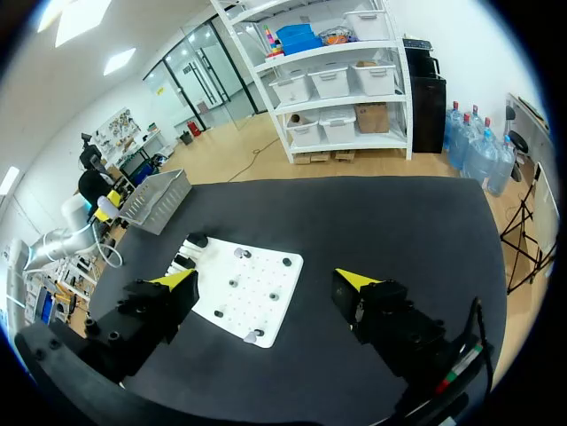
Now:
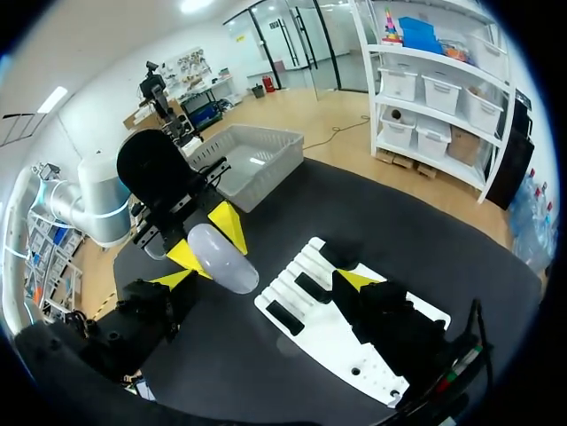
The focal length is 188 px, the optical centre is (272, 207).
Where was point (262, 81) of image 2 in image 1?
[188, 127]
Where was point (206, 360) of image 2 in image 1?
hidden
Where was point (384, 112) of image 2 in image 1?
[288, 120]
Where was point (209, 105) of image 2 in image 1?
[145, 163]
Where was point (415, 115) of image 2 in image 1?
[317, 111]
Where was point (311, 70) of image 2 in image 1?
[225, 104]
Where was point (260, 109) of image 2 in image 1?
[190, 154]
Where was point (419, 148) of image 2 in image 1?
[329, 139]
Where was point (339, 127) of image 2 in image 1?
[259, 148]
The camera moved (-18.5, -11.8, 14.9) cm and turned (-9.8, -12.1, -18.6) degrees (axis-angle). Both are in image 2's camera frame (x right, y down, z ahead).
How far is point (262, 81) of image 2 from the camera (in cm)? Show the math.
Match in image 1: (188, 127)
Lens distortion: too large to triangulate
Depth by eye ~ 382.6 cm
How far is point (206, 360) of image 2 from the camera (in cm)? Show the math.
Match in image 1: hidden, so can't triangulate
Depth by eye ~ 22.6 cm
